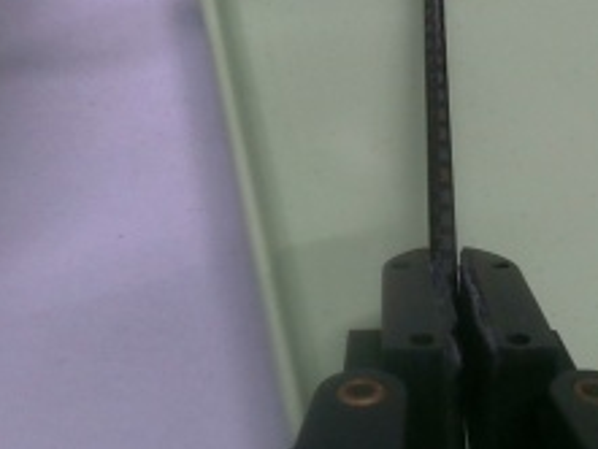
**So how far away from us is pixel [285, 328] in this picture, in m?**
0.115 metres

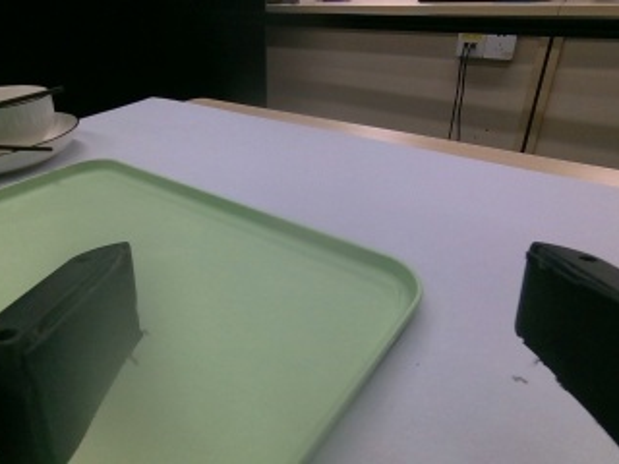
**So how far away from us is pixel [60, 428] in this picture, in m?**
0.061 metres

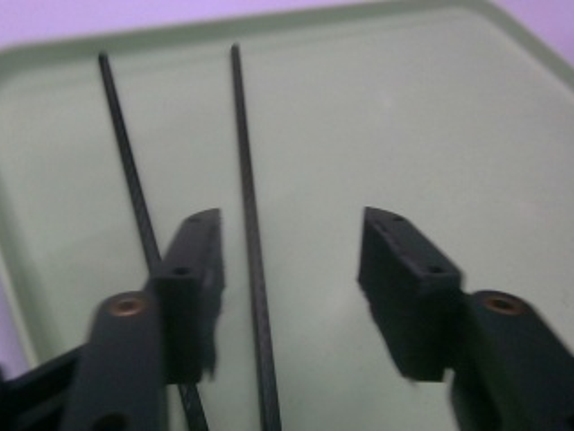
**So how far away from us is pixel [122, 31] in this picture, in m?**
0.182 metres

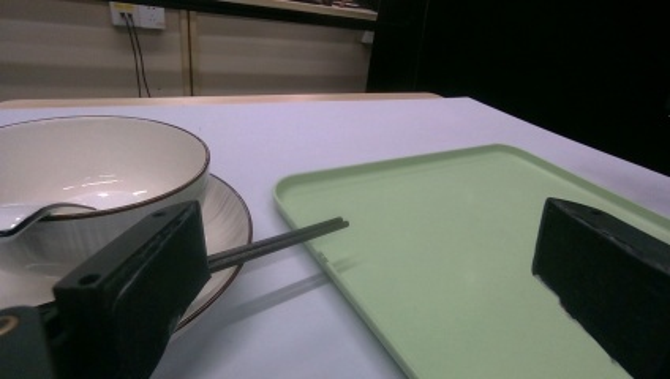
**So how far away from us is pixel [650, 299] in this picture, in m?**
0.061 metres

